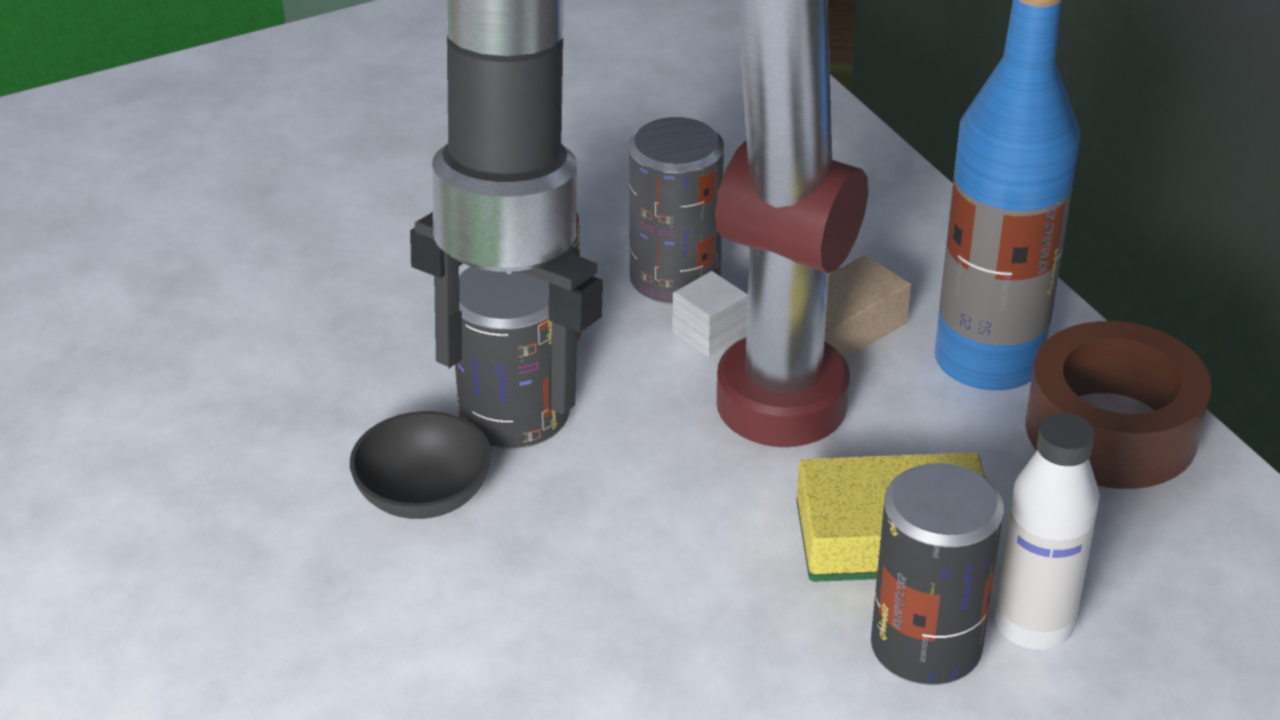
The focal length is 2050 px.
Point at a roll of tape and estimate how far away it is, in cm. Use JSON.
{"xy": [1132, 375], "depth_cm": 137.8}
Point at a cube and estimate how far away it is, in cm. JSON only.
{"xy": [710, 313], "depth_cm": 140.3}
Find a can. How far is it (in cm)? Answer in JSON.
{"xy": [673, 205], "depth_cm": 141.0}
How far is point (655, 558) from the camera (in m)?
1.276
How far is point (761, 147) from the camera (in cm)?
121.6
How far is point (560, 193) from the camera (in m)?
0.930
